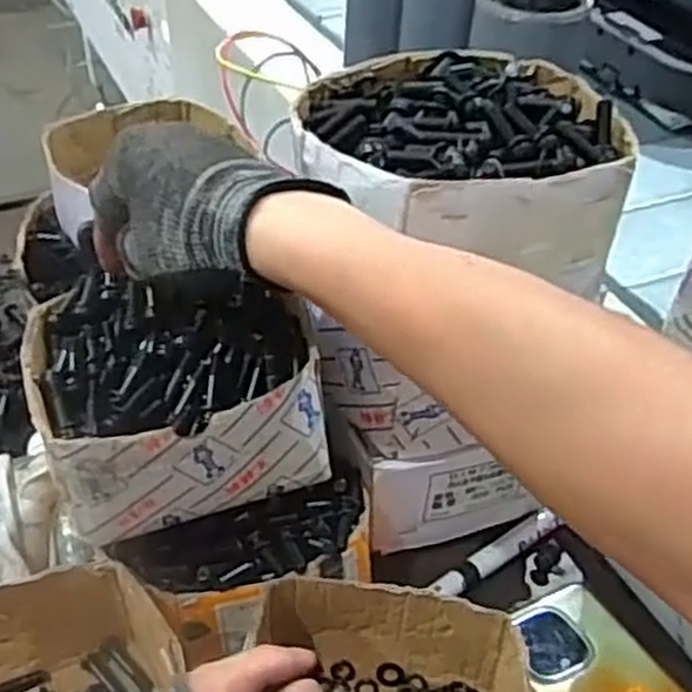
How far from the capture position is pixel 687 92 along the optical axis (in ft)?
2.90

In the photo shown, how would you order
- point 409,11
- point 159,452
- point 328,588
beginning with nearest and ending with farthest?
point 159,452, point 328,588, point 409,11

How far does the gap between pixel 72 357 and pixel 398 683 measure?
0.845 ft

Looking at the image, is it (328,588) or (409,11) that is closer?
(328,588)

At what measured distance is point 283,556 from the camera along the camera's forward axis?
462 millimetres

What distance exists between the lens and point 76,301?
49.6cm

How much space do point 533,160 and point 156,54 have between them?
135.6 cm

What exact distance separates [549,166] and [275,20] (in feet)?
2.63

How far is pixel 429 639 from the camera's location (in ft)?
1.50

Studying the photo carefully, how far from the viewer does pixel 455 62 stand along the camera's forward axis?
0.51 meters

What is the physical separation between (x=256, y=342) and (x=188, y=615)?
0.498 feet

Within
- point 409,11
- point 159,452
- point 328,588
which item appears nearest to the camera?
point 159,452

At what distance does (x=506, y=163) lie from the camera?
42.1cm

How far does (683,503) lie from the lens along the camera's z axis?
261 mm

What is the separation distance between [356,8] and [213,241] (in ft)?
1.42

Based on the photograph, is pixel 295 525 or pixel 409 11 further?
pixel 409 11

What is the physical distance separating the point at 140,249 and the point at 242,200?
0.07 meters

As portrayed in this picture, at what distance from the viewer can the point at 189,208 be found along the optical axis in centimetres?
38.2

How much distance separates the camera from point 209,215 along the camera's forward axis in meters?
0.37

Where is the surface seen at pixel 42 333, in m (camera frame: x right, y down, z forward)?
(-0.169, -0.006, 0.477)

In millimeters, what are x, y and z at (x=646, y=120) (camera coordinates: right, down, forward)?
(295, -216, 928)

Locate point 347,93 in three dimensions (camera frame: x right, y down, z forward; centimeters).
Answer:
(-0.1, -13.1, 49.1)
